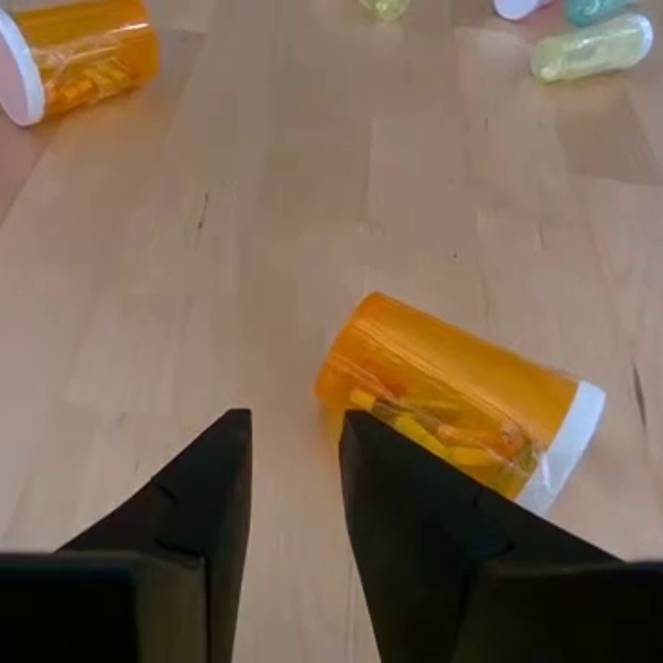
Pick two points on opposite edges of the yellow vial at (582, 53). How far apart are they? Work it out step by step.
Physical size ≈ 6.3 cm
Opposite edges: (530, 69), (652, 34)
Apparent size = √((652 − 530)² + (69 − 34)²) = 127 px
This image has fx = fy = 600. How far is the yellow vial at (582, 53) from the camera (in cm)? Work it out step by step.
Depth = focal length × physical size / apparent size = 600 × 6.3 / 127 = 29.8 cm
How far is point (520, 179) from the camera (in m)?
0.258
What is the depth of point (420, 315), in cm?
17.3
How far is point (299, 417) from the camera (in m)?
0.181
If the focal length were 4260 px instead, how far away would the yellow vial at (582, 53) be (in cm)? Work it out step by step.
Depth = focal length × physical size / apparent size = 4260 × 6.3 / 127 = 211.3 cm
